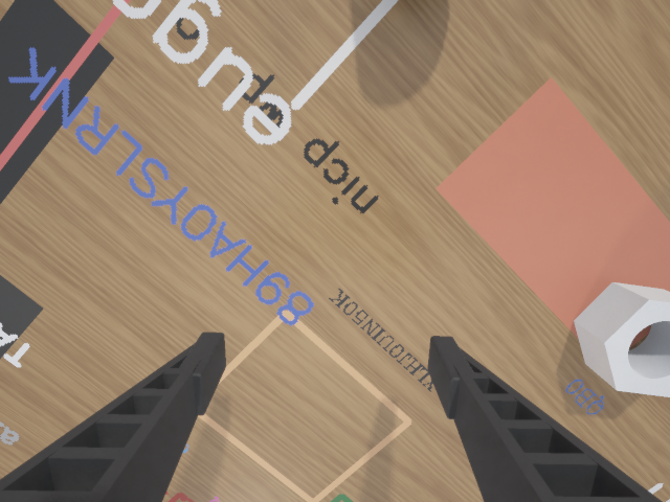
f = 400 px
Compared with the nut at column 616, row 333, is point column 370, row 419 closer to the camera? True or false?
False.

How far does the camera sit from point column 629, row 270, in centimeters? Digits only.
16.7

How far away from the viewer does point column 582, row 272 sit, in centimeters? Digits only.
16.7

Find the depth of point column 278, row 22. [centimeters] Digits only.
14.3

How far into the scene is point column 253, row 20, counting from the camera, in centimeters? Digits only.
14.3

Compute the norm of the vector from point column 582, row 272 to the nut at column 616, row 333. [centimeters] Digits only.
2.7

